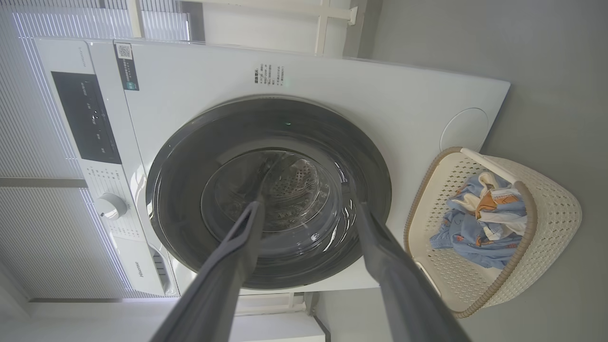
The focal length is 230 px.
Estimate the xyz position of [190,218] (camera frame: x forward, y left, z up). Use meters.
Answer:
(0.455, 0.219, -0.092)

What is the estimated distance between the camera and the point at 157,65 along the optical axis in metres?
0.336

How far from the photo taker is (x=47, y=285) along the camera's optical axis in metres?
1.478

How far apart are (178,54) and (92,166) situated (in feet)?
0.878

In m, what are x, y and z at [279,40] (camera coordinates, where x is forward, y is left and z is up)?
(1.042, 0.105, 0.590)

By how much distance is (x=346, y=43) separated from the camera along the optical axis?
1.043 metres

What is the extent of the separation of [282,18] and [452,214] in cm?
100.4

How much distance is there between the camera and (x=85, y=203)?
1251 mm

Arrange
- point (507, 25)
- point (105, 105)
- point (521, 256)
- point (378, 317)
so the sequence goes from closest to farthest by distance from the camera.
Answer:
point (521, 256), point (105, 105), point (507, 25), point (378, 317)

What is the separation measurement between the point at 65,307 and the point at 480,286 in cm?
239.7

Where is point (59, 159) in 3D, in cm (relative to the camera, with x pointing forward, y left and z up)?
(112.7, 122.8, 6.1)

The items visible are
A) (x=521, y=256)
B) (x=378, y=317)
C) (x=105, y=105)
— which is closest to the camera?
(x=521, y=256)

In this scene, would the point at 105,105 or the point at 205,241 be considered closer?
the point at 105,105

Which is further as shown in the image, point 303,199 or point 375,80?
point 303,199

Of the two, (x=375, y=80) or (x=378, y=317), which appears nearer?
(x=375, y=80)

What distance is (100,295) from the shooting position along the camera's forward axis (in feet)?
5.194

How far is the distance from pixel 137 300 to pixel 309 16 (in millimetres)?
2130

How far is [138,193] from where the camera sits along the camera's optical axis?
43.3cm

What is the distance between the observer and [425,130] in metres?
0.437

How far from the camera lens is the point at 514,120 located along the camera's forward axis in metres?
0.429

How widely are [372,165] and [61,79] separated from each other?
0.510 metres

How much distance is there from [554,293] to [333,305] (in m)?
1.337

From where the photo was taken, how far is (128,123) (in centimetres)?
37.1
